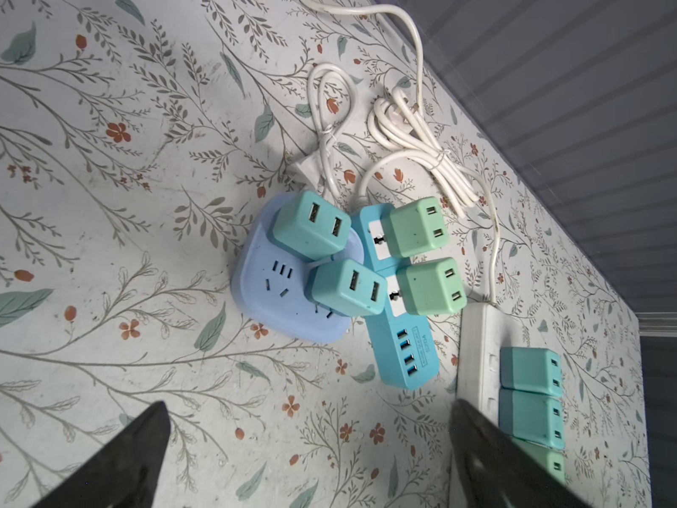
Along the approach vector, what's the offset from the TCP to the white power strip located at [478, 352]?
That'd be 0.171 m.
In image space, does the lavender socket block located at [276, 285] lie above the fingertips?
Yes.
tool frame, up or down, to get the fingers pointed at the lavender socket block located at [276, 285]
In the gripper's own frame, the vertical direction toward the lavender socket block located at [276, 285] is down.
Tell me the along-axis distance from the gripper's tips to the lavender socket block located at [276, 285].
Roughly 0.113 m.
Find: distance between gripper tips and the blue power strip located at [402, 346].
roughly 0.187 m
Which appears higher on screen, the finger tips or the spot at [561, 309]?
The spot at [561, 309] is higher in the camera image.
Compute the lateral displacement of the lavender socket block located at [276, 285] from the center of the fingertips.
0.021 m to the left to line up with the lavender socket block located at [276, 285].
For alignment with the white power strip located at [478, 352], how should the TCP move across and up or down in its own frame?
Aligning the claw with the white power strip located at [478, 352] in the gripper's frame takes 0.189 m to the right and 0.142 m down.
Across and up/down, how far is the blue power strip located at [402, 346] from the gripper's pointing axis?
To center the blue power strip located at [402, 346] on the tool axis, the gripper moves 0.087 m to the right and 0.098 m down.
